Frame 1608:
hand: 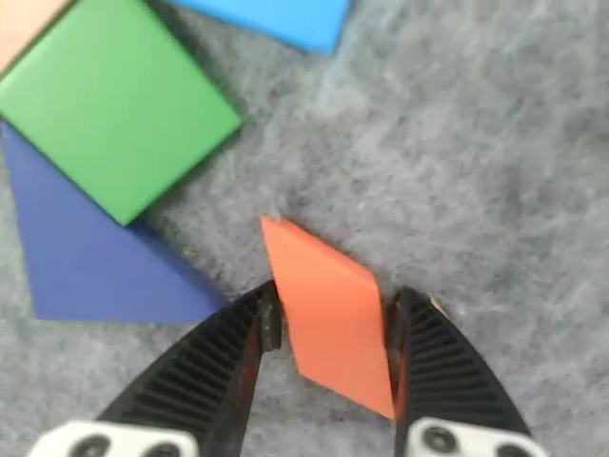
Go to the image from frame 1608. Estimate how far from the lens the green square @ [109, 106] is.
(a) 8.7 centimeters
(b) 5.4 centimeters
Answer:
a
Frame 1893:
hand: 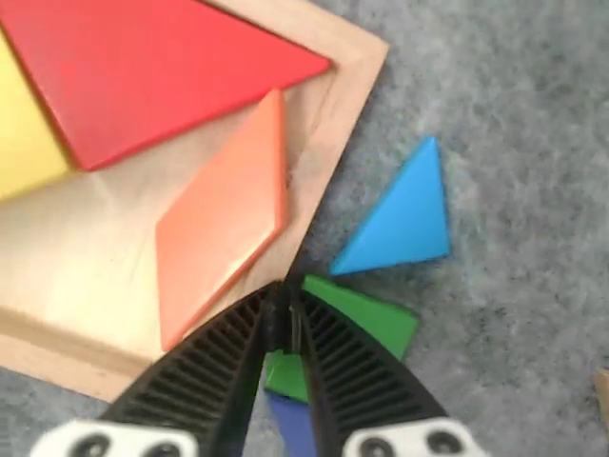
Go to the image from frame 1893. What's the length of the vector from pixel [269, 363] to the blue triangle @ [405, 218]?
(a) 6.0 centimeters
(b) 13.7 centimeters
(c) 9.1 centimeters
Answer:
a
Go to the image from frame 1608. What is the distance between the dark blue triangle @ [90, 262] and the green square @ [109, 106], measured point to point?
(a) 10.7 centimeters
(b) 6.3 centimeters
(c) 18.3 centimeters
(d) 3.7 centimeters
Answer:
d
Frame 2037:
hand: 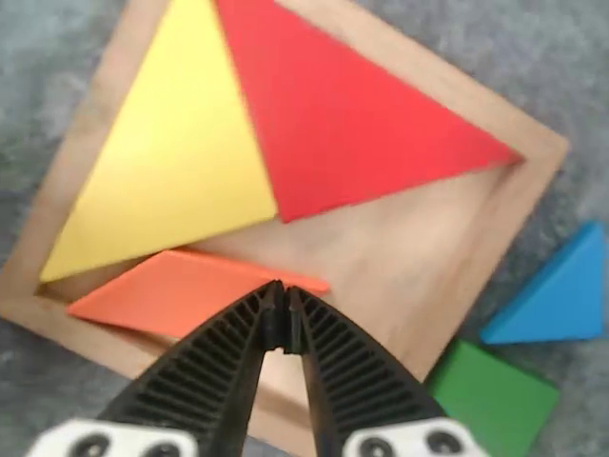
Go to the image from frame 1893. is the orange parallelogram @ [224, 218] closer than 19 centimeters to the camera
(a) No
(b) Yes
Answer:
b
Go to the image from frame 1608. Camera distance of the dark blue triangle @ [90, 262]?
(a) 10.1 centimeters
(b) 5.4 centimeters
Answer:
a
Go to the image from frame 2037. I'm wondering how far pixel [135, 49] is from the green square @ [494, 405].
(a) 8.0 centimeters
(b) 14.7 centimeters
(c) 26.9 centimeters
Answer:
b
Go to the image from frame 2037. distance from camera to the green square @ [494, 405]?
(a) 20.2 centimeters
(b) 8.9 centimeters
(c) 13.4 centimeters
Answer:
c
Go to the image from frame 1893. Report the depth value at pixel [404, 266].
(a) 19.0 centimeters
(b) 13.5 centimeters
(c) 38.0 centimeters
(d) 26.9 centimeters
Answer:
b
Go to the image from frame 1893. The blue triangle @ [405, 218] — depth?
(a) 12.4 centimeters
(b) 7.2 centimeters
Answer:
a
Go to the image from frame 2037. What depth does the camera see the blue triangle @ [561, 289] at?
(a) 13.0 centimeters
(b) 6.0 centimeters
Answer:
a
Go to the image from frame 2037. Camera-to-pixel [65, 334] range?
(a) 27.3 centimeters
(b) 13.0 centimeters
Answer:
b
